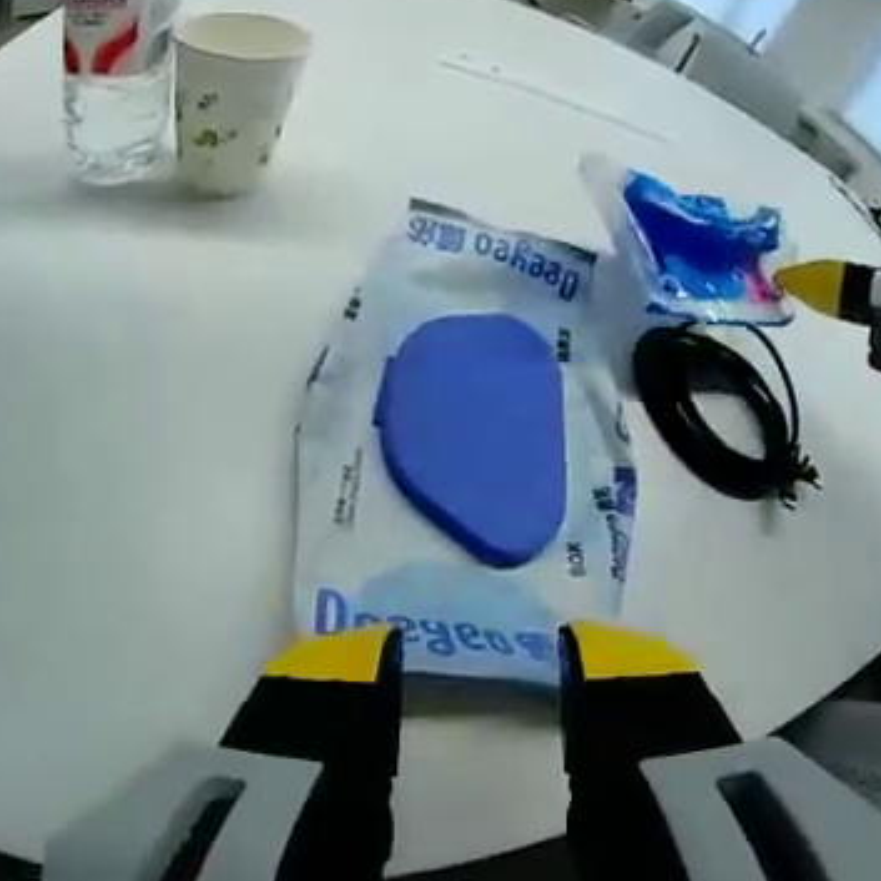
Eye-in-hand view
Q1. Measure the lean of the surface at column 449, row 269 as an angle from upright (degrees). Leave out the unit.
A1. 67

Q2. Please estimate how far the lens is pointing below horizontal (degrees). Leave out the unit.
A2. 54

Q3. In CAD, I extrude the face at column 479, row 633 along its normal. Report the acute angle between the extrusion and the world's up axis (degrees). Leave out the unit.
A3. 26

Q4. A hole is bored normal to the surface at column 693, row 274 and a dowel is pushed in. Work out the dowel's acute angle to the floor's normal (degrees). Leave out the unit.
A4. 9

